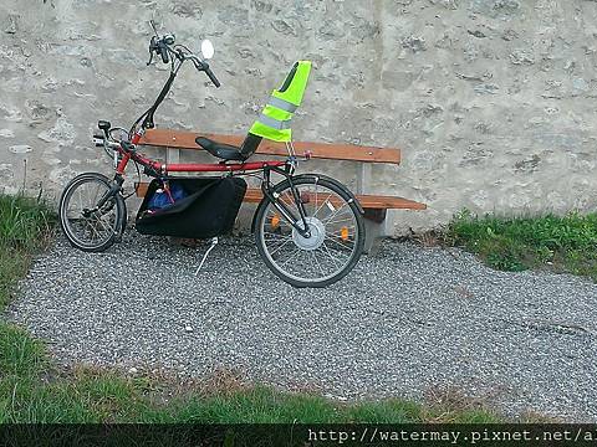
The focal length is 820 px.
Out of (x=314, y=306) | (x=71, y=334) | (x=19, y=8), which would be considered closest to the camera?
(x=71, y=334)

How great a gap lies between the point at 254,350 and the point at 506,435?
3.99 feet

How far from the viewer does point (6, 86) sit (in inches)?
216

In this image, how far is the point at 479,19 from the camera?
5.91 meters

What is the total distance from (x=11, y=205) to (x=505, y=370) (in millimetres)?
3311

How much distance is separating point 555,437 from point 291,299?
174 cm

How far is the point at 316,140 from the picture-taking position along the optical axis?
5.85m

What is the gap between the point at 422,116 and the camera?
5953mm

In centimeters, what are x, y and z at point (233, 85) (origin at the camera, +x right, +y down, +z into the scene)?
(-45, -97, 571)

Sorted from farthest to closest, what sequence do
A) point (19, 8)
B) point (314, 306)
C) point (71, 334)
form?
1. point (19, 8)
2. point (314, 306)
3. point (71, 334)

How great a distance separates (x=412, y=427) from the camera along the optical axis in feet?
10.6

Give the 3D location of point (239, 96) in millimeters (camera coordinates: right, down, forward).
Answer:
(-413, -890, 5723)

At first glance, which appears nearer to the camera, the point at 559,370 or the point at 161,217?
the point at 559,370

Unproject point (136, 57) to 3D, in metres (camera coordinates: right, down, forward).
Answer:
(-1.11, -1.13, 5.56)

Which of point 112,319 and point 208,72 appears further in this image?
point 208,72

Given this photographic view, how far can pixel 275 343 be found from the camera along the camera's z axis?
398cm

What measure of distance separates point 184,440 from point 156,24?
11.1 ft

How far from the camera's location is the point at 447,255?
588cm

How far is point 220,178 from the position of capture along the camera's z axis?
4.90 m

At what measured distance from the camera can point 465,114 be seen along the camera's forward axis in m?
6.00

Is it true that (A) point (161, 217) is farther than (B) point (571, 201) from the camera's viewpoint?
No

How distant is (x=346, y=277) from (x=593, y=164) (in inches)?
94.0

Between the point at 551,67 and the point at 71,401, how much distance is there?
4391 mm
